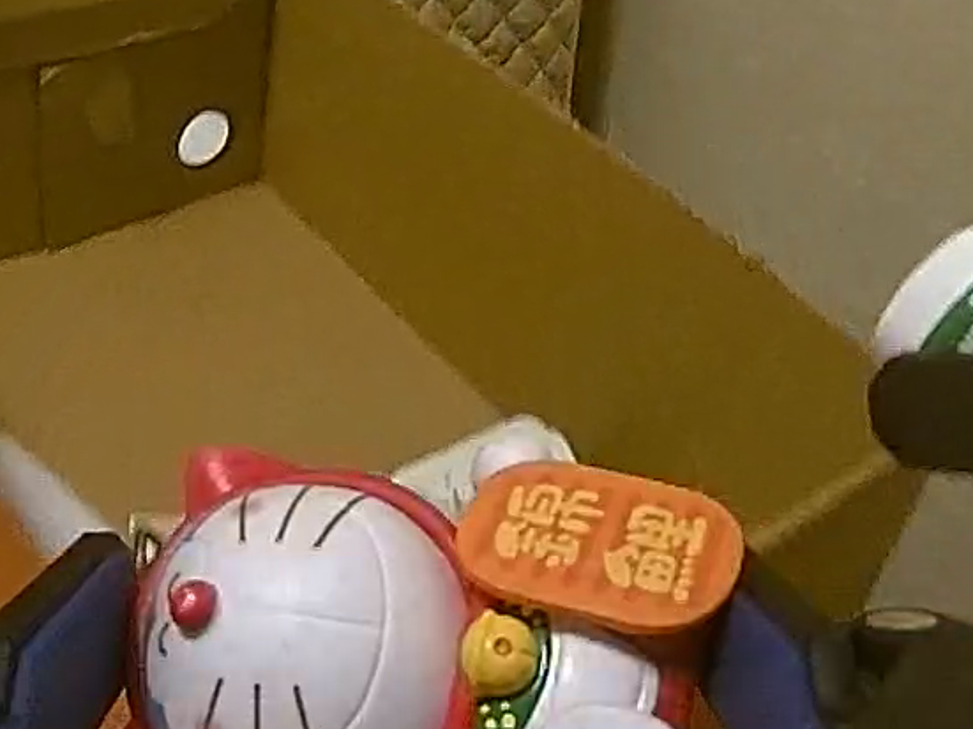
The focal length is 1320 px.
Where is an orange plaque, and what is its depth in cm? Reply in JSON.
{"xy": [620, 553], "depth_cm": 13.0}
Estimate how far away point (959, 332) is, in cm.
20.0
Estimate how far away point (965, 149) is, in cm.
83.3
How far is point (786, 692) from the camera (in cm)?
11.1
